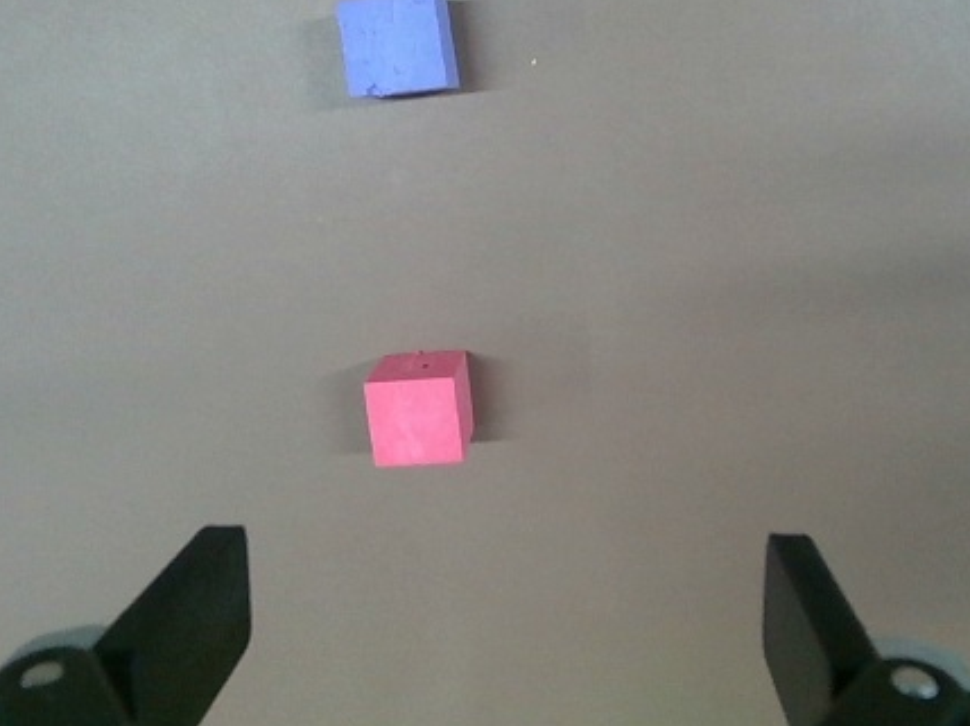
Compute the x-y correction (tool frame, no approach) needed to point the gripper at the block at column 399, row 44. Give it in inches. Left by 4 inches; up by 6 inches.
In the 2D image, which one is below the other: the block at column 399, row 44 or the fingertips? The fingertips.
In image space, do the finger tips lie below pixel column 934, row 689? No.
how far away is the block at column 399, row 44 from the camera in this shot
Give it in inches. 21 inches.
